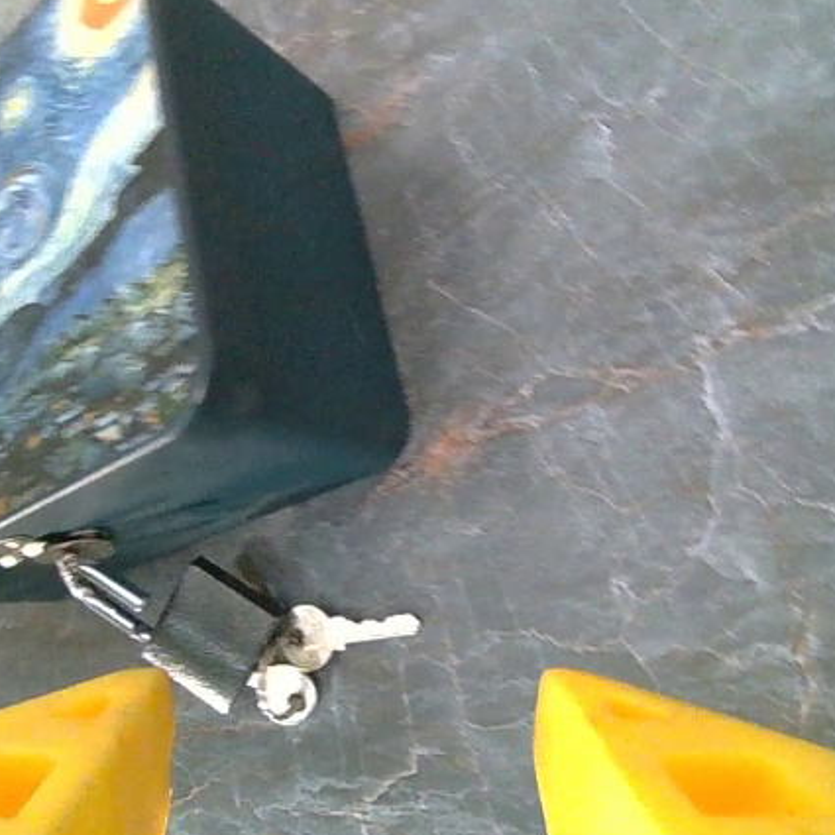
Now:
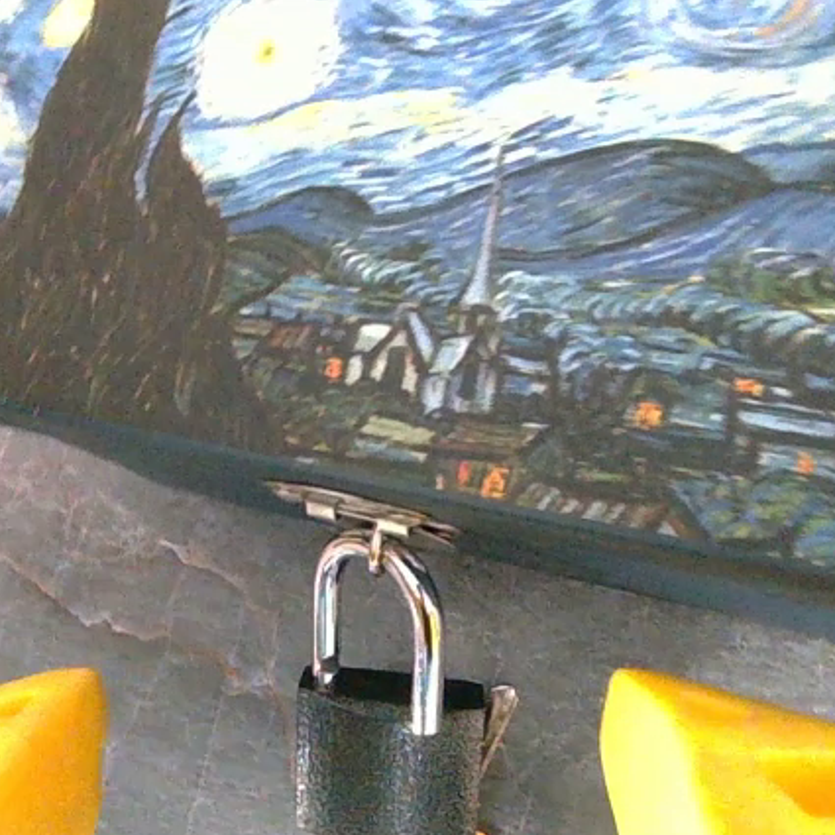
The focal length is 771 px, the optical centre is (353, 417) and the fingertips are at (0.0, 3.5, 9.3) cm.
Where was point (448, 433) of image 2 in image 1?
out of view
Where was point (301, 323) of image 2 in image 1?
out of view
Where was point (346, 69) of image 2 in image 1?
out of view
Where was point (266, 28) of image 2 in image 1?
out of view
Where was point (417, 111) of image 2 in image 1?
out of view
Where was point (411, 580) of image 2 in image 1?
[101, 574]
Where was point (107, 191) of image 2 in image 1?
out of view
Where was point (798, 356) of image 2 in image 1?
[73, 378]
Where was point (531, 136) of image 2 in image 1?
out of view
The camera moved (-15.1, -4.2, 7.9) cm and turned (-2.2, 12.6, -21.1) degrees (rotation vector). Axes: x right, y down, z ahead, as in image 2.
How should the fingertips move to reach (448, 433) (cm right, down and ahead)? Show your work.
Same point in image 1: out of view, so can't triangulate
Depth by eye ≈ 8.6 cm
Right of the camera = (x - centre x) * depth / focal length = (448 - 353) * 8.6 / 771 = 1.1 cm
Down from the camera = (y - centre y) * depth / focal length = (433 - 417) * 8.6 / 771 = 0.2 cm
From the fingertips = (right, down, depth) - fingertips = (1.1, 0.2, 8.6) - (0.0, 3.5, 9.3) = (1.1, -3.3, -0.7) cm
Would the fingertips close on that exact spot? no
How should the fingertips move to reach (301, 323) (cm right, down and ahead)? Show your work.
Same point in image 1: out of view, so can't triangulate
Depth by eye ≈ 9.6 cm
Right of the camera = (x - centre x) * depth / focal length = (301 - 353) * 9.6 / 771 = -0.6 cm
Down from the camera = (y - centre y) * depth / focal length = (323 - 417) * 9.6 / 771 = -1.2 cm
From the fingertips = (right, down, depth) - fingertips = (-0.6, -1.2, 9.6) - (0.0, 3.5, 9.3) = (-0.6, -4.7, 0.3) cm
Would the fingertips close on that exact spot? no
